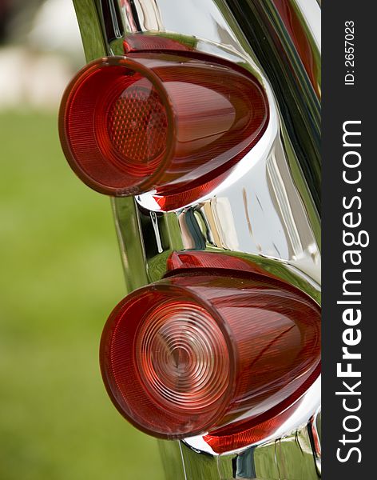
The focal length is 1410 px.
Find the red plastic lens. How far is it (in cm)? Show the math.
Position in the image: (209, 352)
Edge pixels: (102, 371), (319, 331)
Size in the image = √((319 − 102)² + (371 − 331)²) = 221 px
Physical size ≈ 14.5 cm
Depth = focal length × physical size / size in the image = 1410 × 14.5 / 221 = 92.5 cm
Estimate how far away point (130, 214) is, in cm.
104.0
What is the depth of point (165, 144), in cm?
89.3
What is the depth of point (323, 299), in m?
0.942
